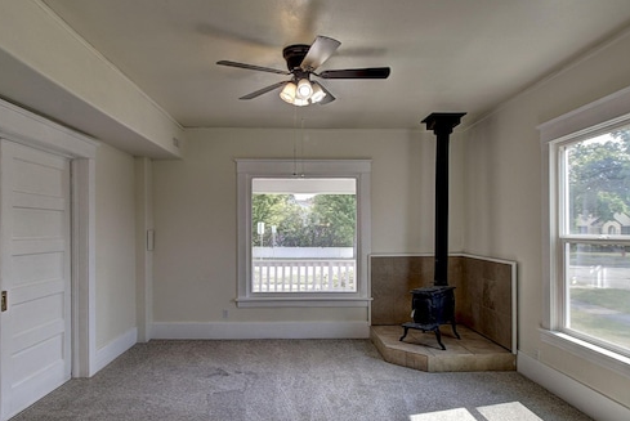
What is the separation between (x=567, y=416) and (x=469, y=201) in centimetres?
265

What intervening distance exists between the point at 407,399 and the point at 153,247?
348cm

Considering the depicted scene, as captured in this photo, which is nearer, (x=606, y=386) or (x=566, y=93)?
(x=606, y=386)

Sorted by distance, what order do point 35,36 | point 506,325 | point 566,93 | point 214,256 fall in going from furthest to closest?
point 214,256, point 506,325, point 566,93, point 35,36

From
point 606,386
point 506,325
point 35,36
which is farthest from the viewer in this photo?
point 506,325

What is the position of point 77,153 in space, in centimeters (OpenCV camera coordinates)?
(-214, -50, 350)

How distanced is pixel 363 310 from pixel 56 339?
10.9 feet

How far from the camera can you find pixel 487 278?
170 inches

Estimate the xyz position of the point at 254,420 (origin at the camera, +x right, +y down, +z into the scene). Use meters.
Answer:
(-0.45, 1.55, 2.76)

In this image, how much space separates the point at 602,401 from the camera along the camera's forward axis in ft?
8.85

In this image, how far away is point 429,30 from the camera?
2.58m

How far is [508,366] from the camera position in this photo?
375 centimetres

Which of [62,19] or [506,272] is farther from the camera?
[506,272]

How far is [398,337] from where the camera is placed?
170 inches

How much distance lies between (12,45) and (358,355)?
152 inches

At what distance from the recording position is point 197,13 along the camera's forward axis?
92.5 inches

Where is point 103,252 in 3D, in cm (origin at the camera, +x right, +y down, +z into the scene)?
(-220, 45, 398)

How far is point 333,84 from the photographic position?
348cm

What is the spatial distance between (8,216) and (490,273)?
4.47 meters

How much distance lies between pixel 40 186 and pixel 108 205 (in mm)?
889

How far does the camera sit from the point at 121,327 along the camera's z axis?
14.3 feet

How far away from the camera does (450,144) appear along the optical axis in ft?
16.8

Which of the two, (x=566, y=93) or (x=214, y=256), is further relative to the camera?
(x=214, y=256)
